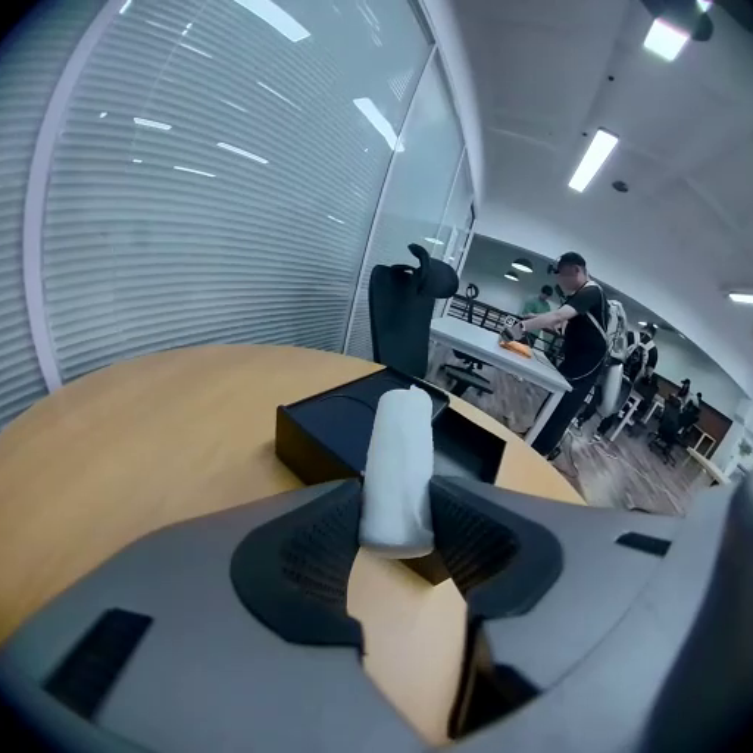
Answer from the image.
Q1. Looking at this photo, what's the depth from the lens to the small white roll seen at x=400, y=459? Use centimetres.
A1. 10.1 centimetres

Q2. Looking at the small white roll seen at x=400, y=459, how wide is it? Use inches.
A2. 1.2 inches

